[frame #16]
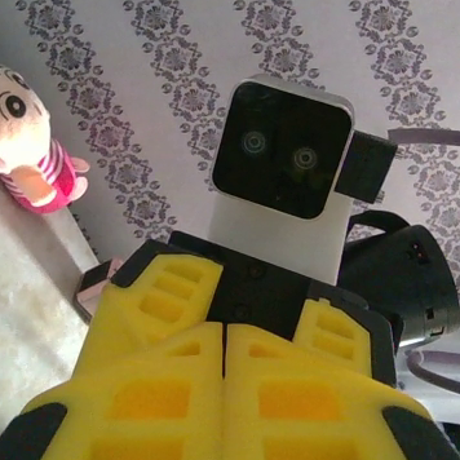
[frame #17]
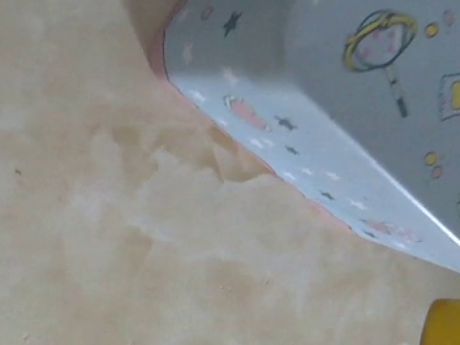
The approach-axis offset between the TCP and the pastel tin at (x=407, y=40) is 4.6 cm.
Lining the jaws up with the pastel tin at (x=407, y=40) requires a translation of 5.5 cm to the right and 4.0 cm up.
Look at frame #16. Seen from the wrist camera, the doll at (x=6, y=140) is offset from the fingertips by 19.9 cm to the left.
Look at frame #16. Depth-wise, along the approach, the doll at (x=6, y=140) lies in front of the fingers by 35.9 cm.
